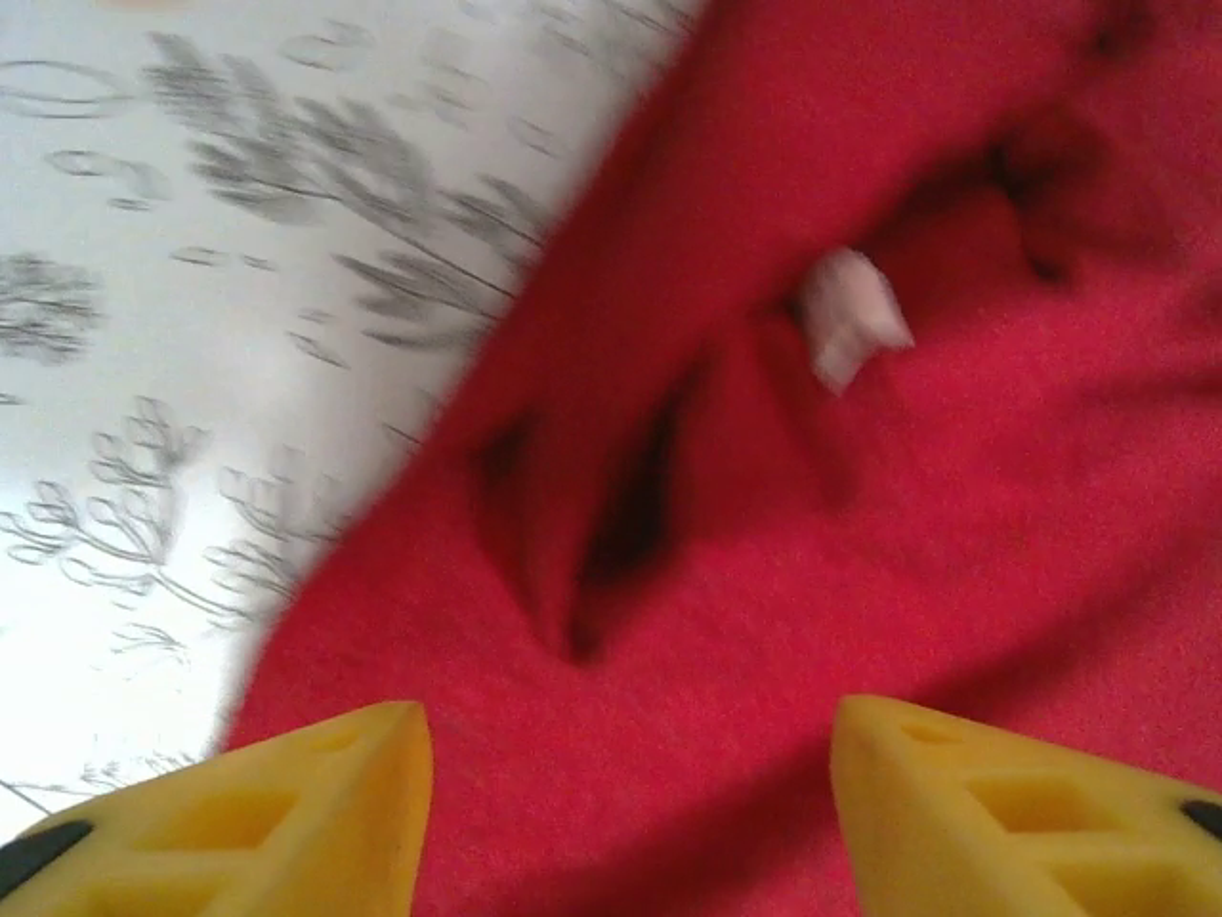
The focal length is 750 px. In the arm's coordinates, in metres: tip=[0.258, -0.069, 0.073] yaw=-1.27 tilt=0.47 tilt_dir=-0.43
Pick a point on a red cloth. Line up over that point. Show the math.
Red cloth: at (646, 549)
Going straight down, the gripper lands at: (542, 613)
Gap right in the image ≈ 0.020 m
Gap up in the image ≈ 0.011 m
Image right, in the arm's axes = (cos(yaw), sin(yaw)) = (cos(-1.27), sin(-1.27)) = (0.296, -0.955)
Image up, in the arm's axes = (-sin(yaw), cos(yaw)) = (0.955, 0.296)
Move = gap right × image right + gap up × image up = 0.020 × (0.296, -0.955) + 0.011 × (0.955, 0.296) = (0.016, -0.016) m
Goal = tip + move = (0.258, -0.069) + (0.016, -0.016) = (0.274, -0.085) m
Length of the move = √(0.016² + (-0.016)²) = 0.023 m
Already lined up (within 0.02 m)? 0.023 ≥ 0.02, so no
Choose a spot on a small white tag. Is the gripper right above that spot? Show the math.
Small white tag: at (850, 310)
Going straight down, the gripper lands at: (542, 613)
Gap right in the image ≈ 0.052 m
Gap up in the image ≈ 0.055 m
Image right, in the arm's axes = (cos(yaw), sin(yaw)) = (cos(-1.27), sin(-1.27)) = (0.296, -0.955)
Image up, in the arm's axes = (-sin(yaw), cos(yaw)) = (0.955, 0.296)
Move = gap right × image right + gap up × image up = 0.052 × (0.296, -0.955) + 0.055 × (0.955, 0.296) = (0.068, -0.033) m
Goal = tip + move = (0.258, -0.069) + (0.068, -0.033) = (0.326, -0.102) m
Length of the move = √(0.068² + (-0.033)²) = 0.076 m
Lined up (within 0.02 m)? 0.076 ≥ 0.02, so no
